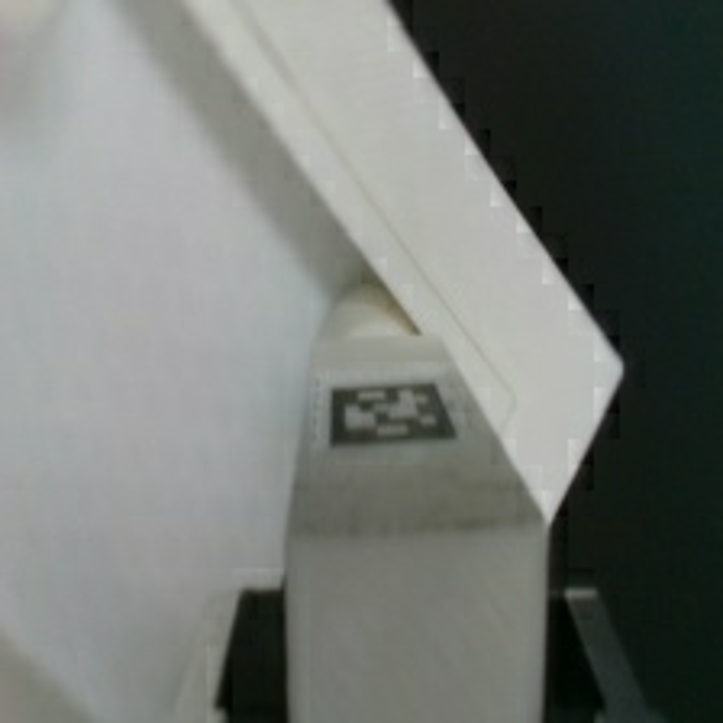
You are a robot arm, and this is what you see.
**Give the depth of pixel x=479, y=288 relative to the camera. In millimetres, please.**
123 mm.

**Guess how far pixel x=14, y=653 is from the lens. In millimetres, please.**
161 mm.

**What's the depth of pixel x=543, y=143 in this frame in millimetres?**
147 mm.

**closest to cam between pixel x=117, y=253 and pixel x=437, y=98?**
Pixel x=437, y=98.

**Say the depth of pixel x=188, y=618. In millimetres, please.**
162 mm.

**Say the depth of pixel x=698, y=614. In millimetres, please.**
176 mm.

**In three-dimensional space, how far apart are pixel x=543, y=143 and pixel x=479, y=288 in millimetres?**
42 mm.

